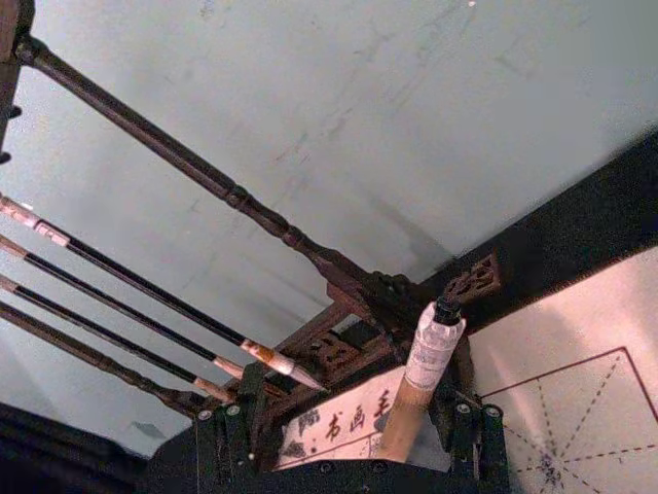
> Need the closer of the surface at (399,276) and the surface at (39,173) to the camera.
The surface at (399,276).
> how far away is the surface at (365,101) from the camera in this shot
About 30.1 cm.
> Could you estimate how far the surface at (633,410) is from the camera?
About 19.5 cm.
